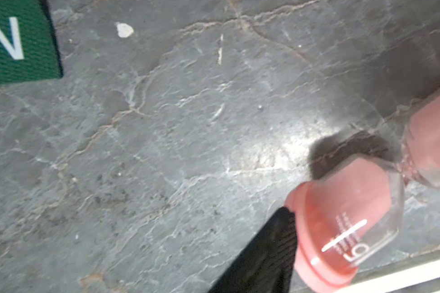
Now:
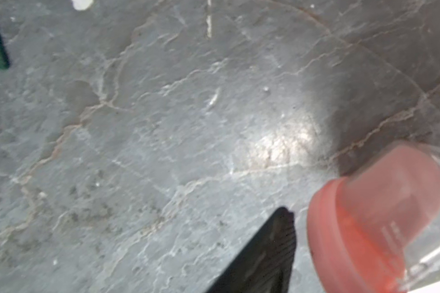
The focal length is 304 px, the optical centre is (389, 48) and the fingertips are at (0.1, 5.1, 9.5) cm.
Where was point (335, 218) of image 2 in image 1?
[304, 213]
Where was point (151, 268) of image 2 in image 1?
[154, 247]
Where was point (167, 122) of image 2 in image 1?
[180, 127]
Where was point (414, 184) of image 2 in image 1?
[366, 190]
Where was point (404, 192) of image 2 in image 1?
[358, 196]
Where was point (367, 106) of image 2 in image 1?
[338, 125]
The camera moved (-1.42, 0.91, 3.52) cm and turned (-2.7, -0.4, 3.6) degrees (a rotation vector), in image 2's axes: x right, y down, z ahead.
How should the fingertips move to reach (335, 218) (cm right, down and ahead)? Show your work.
In image 1: (304, 213)
Lens distortion: small, but non-square pixels can throw off triangulation
Depth by eye ≈ 8.9 cm
Right of the camera ≈ -1.6 cm
Down from the camera ≈ 4.7 cm
From the fingertips = (right, down, depth) - fingertips = (-1.6, 4.7, 8.9) - (0.1, 5.1, 9.5) = (-1.7, -0.4, -0.6) cm
If I closed now, would that point be between the fingertips? yes
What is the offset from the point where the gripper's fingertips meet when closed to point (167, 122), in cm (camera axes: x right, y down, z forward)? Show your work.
In image 1: (180, 127)
Lens distortion: small
With the camera's turn undone = (180, 127) rotated by (2.7, 0.4, -3.6) degrees = (190, 124)
Disparity in x = 190 - 167 = 23 px
Pixels from centre = 190 - 389 = -199 px
Depth = (focal length · move right - pixels from centre · move ahead) / disparity = (304 · (-1.42) - (-199) · 3.52) / 23 = (-431.68 - (-700.48)) / 23 = 268.8 / 23 = 11.7 cm
Right of the camera ≈ -8.6 cm
Down from the camera ≈ 2.7 cm
From the fingertips = (right, down, depth) - fingertips = (-8.6, 2.7, 11.7) - (0.1, 5.1, 9.5) = (-8.7, -2.4, 2.2) cm
If I closed now, would that point be between the fingertips? no
